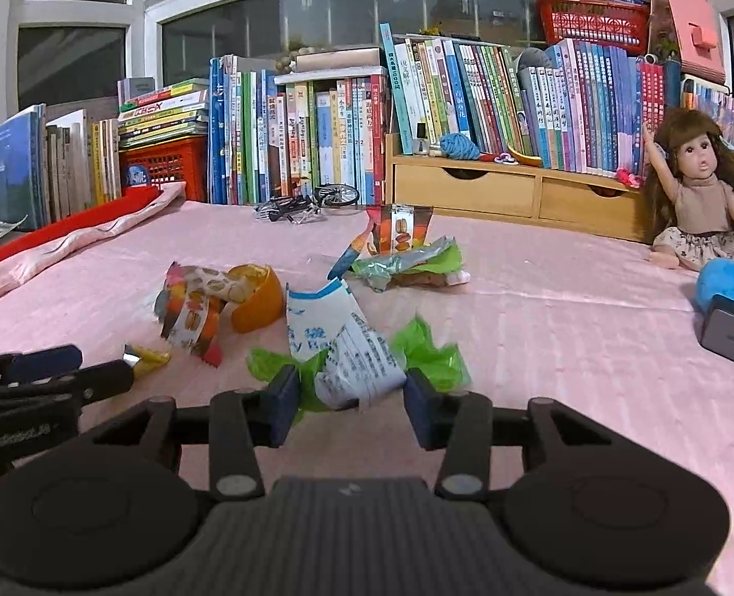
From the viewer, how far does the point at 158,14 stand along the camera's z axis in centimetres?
75.3

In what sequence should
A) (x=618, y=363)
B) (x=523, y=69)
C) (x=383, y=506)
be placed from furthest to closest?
1. (x=523, y=69)
2. (x=618, y=363)
3. (x=383, y=506)

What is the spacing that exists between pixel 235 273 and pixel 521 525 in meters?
0.281

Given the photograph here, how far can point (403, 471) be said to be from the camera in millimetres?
178

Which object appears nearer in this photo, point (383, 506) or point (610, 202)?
point (383, 506)

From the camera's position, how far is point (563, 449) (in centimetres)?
6.4

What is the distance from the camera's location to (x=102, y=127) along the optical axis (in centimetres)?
60.7

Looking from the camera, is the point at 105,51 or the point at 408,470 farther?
the point at 105,51

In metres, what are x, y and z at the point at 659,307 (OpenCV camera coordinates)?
(0.302, 0.013, 0.315)

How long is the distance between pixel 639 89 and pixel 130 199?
0.944 metres

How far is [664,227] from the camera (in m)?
0.457

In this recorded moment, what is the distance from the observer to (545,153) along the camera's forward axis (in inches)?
21.73

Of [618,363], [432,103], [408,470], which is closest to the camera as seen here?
[408,470]

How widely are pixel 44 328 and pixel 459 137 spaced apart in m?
0.636

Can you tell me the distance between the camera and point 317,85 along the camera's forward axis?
0.622 m

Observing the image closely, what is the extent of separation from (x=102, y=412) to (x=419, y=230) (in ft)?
0.943

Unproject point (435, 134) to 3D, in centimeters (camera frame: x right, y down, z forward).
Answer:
(12.1, -28.1, 62.2)

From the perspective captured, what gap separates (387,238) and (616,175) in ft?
1.576

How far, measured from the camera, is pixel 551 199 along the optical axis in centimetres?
56.4

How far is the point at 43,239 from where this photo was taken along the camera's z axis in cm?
43.4

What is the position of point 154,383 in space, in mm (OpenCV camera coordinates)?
(-143, 60, 229)

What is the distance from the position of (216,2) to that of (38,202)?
0.674 metres

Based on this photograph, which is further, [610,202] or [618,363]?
[610,202]
